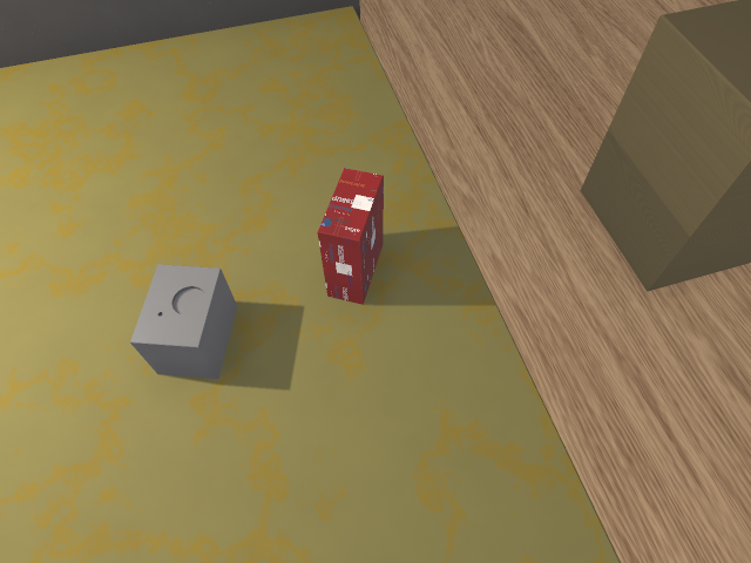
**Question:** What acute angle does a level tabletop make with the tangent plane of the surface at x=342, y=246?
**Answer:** About 90°.

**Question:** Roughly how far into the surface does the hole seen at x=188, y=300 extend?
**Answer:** About 4mm.

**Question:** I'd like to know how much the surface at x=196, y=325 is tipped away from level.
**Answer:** About 1°.

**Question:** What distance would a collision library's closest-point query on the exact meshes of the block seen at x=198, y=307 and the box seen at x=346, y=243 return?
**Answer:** About 93mm.

